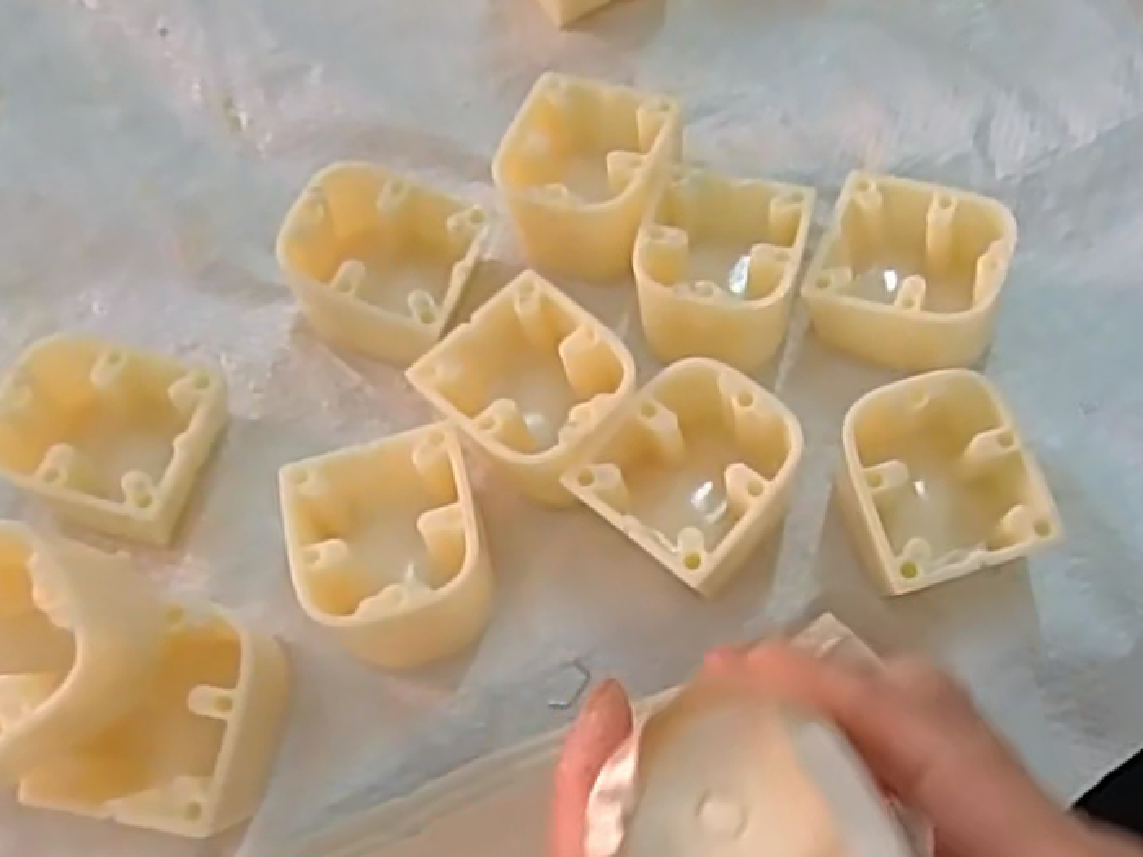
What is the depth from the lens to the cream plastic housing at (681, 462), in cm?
32.3
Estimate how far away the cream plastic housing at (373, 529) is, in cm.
31.4
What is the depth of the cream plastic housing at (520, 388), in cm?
33.6
